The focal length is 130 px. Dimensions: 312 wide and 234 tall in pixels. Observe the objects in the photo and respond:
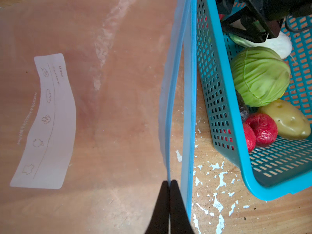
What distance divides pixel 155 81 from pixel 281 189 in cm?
22.7

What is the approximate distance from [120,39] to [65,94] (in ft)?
0.413

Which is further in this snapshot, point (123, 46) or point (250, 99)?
point (123, 46)

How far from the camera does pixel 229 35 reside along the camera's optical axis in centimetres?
28.4

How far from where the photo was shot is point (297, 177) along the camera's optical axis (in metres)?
0.148

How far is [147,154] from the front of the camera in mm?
227

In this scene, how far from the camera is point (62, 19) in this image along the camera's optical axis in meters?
0.227

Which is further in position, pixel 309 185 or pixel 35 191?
pixel 35 191

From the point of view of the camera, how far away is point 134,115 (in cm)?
23.1

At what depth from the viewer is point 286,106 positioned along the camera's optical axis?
0.736ft

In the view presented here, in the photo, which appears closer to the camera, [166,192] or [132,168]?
[166,192]

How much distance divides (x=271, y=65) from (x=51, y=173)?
1.179ft

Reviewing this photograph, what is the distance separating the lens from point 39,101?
0.210 meters

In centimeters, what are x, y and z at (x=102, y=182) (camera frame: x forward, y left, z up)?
(21.2, 8.0, -9.3)

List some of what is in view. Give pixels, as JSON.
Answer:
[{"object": "blue zipper", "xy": [189, 101]}]

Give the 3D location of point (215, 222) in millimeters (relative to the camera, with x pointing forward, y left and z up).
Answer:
(234, -110, -178)

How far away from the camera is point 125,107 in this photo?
0.753 ft

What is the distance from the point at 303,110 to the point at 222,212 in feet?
0.847
